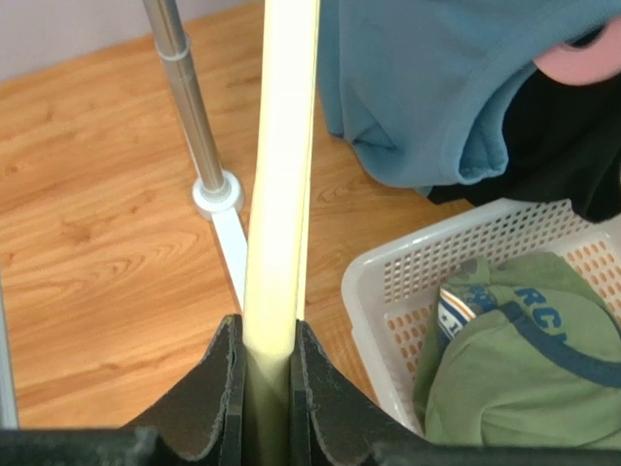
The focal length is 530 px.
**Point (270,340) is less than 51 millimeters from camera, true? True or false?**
False.

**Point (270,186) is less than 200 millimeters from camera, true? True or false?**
True.

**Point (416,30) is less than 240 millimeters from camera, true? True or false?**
False.

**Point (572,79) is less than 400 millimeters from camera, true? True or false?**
True.

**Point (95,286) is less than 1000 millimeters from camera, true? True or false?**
True.

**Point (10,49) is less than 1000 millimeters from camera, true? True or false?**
True.

